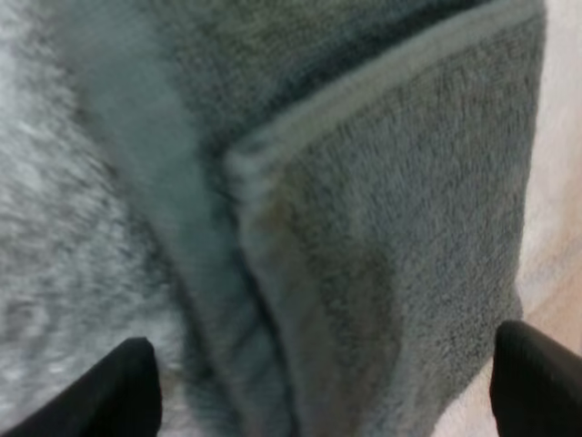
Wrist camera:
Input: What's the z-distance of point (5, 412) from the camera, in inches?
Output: Somewhere near 3.3 inches.
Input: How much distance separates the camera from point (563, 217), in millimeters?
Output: I'd estimate 271 millimeters.
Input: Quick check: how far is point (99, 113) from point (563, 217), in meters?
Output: Best guess: 0.240 meters.
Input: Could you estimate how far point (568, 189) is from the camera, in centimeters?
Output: Somewhere near 27.3 centimeters.
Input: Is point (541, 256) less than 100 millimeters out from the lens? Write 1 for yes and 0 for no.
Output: 0
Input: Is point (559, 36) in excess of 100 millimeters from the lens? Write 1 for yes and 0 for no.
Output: 1
